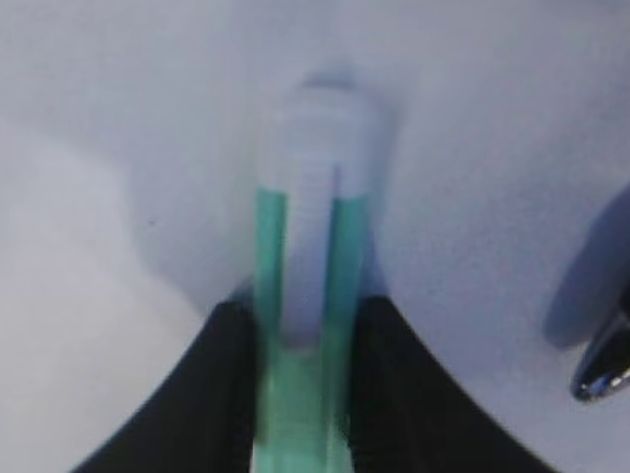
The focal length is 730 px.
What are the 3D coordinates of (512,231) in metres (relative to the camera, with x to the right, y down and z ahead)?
(0.029, -0.001, 0.109)

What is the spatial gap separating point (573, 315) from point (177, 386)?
0.061 m

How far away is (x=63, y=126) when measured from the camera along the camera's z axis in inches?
4.26

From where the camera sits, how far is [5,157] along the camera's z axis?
0.368 feet

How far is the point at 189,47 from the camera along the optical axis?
0.100 m

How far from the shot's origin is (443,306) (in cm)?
11.7

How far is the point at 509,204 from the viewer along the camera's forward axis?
0.349ft

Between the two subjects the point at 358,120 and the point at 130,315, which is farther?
the point at 130,315

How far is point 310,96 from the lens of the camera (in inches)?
3.99

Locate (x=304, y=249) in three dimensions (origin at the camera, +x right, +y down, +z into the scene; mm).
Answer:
(-2, 2, 109)

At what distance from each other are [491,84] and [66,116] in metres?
0.061

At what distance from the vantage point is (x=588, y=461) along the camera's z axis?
0.128 meters

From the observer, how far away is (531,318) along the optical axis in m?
0.116

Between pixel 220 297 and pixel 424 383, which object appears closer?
pixel 424 383

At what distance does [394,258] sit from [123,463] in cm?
5.2

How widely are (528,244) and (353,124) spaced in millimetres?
32

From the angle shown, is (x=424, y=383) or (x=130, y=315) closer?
(x=424, y=383)

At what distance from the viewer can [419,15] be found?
9.4cm

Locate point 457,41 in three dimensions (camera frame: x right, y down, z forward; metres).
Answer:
(0.019, -0.026, 0.096)

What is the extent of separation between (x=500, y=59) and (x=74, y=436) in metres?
0.102
